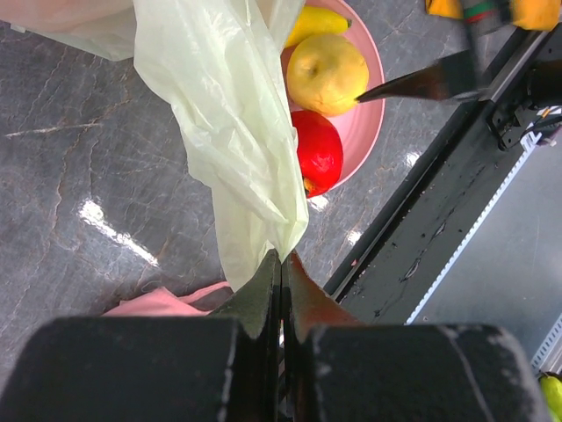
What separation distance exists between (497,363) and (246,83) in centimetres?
12.9

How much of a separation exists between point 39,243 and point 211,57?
0.814ft

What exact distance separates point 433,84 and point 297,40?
169 millimetres

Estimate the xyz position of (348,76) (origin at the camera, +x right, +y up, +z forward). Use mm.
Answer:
(53, 116, 294)

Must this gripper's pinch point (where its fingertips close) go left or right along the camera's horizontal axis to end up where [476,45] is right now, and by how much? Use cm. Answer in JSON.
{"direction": "right", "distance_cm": 8.5}

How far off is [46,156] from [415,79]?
0.283m

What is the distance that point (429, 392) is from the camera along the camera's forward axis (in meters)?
0.029

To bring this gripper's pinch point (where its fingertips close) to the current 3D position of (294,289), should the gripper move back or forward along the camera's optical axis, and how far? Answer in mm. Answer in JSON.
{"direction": "back", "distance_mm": 53}

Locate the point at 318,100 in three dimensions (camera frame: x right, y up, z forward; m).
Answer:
(0.028, 0.096, 0.296)

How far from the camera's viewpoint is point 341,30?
335 mm

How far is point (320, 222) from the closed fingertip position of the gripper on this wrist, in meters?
0.252

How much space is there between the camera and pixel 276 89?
0.141 m

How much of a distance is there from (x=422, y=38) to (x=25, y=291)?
490mm

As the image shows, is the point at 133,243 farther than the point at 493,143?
No

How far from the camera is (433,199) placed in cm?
46.7

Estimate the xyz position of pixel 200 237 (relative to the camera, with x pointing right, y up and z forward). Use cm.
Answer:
(-8.5, -2.5, 34.3)

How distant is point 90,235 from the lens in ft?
0.986

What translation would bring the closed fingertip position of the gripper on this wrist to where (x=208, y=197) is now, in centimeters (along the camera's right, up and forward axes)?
(-7.4, 3.3, 18.9)

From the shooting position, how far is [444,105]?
44.6 cm

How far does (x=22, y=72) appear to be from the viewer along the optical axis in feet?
0.854

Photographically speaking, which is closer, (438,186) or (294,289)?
(294,289)

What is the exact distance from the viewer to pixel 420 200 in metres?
0.458

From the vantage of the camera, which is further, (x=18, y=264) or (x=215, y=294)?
(x=215, y=294)

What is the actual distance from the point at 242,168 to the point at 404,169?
341 mm

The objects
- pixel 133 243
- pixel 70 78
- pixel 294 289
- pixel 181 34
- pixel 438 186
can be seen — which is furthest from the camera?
pixel 438 186

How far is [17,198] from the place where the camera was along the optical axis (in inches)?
10.77

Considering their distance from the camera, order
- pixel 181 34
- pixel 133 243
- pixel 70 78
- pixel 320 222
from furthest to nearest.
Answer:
pixel 320 222 > pixel 133 243 > pixel 70 78 > pixel 181 34
